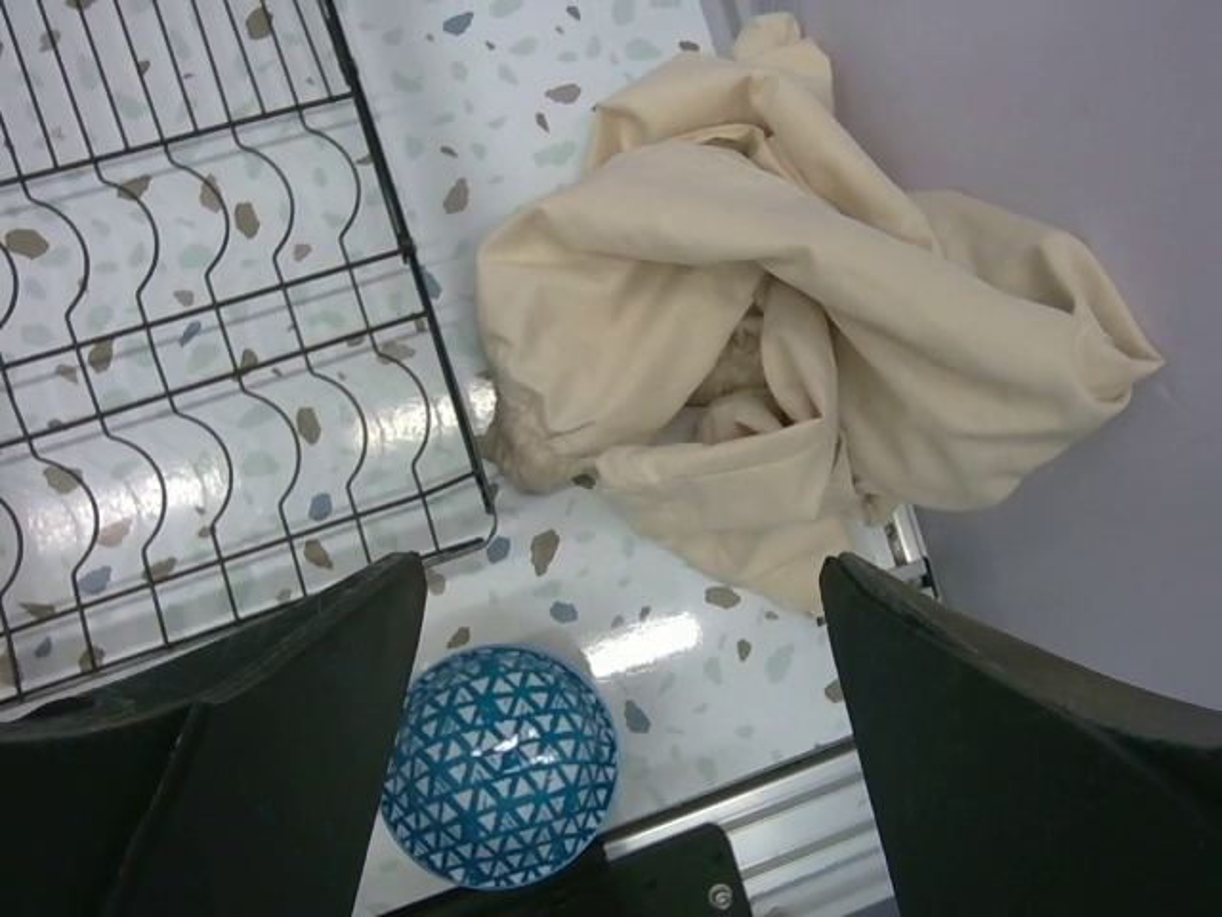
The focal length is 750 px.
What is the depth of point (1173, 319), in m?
0.285
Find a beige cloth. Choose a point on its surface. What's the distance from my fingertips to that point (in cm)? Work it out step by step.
Where the fingertips would meet: pixel (619, 561), depth ≈ 14.9 cm
Beige cloth: pixel (951, 339), depth ≈ 29.7 cm
Forward = object depth − fingertip depth = 29.7 − 14.9 = 14.8 cm
Right of the fingertips ≈ 13.1 cm
Down from the fingertips ≈ -7.0 cm
Total distance = √(forward² + right² + down²) = √(14.8² + 13.1² + (-7.0)²) = 21.0 cm
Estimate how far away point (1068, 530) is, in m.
0.374
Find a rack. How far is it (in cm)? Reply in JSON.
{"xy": [235, 425], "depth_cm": 40.9}
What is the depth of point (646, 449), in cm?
34.9
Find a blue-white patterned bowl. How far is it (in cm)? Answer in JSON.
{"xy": [499, 788], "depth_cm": 35.9}
